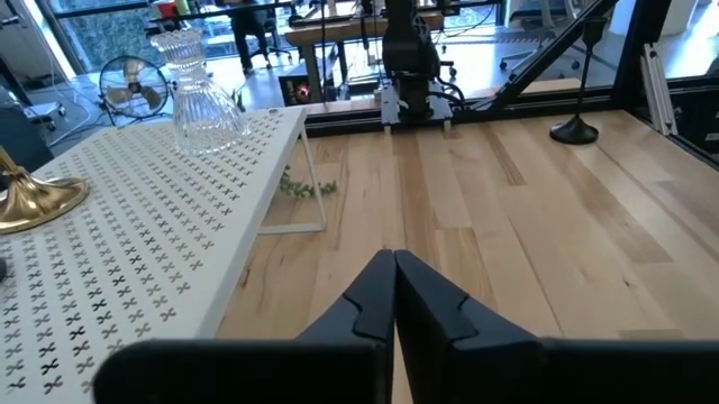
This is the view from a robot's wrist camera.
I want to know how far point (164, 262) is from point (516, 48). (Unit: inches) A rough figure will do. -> 143 inches
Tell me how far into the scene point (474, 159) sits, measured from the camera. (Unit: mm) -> 561 millimeters
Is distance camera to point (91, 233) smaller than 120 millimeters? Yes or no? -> no
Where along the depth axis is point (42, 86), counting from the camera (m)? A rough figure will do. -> 3.91 meters
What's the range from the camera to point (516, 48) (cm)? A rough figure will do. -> 321 centimeters
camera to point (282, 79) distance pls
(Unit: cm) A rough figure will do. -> 265 centimeters
